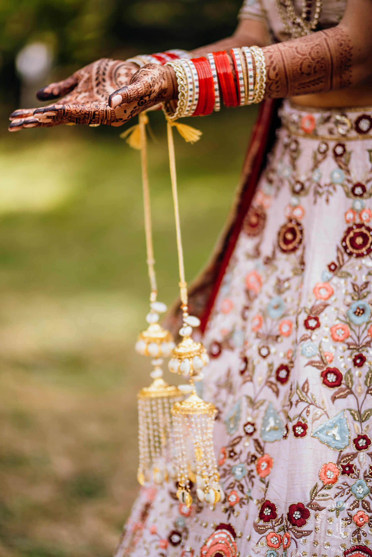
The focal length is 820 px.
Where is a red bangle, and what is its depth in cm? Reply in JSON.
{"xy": [204, 87], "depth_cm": 83.2}
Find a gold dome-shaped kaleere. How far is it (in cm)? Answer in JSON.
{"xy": [155, 349], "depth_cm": 97.3}
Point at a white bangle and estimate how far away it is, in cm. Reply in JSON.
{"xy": [215, 82], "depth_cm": 83.4}
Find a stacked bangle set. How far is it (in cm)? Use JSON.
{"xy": [218, 82], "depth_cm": 83.7}
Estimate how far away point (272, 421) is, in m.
0.931
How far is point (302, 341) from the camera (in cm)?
90.7
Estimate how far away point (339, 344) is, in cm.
90.0
